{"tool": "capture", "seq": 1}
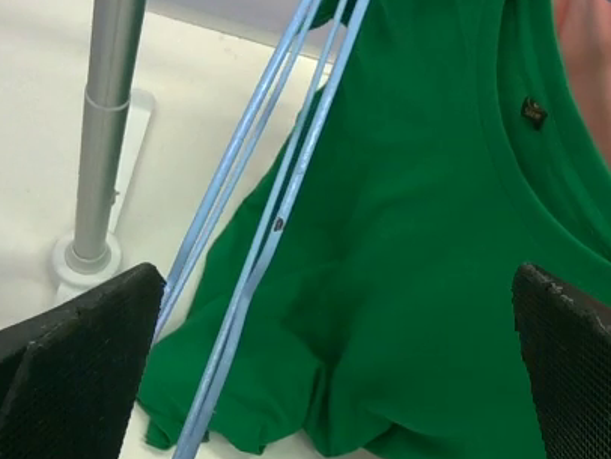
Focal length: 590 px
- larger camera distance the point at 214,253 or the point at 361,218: point at 214,253
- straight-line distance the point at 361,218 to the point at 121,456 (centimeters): 26.6
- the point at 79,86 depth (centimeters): 61.1
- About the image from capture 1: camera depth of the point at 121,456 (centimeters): 48.2
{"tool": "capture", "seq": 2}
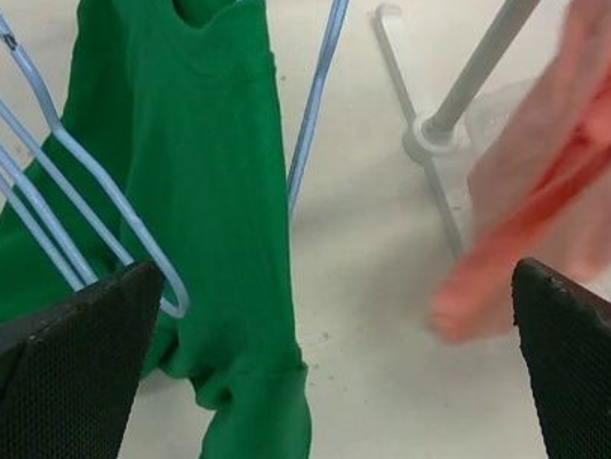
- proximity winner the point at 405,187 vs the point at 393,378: point at 393,378
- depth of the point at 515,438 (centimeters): 52.8
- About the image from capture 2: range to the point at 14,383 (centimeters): 9.6
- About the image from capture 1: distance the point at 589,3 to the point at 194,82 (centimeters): 41.4
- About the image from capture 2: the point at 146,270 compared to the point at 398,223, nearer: point at 146,270
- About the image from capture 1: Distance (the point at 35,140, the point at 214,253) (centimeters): 19.9
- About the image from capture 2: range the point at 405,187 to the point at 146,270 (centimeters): 49.3
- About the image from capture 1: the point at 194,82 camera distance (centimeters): 65.4
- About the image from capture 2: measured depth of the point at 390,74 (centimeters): 67.2
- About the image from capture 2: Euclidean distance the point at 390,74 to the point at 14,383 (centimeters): 62.8
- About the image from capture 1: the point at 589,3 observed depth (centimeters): 39.7
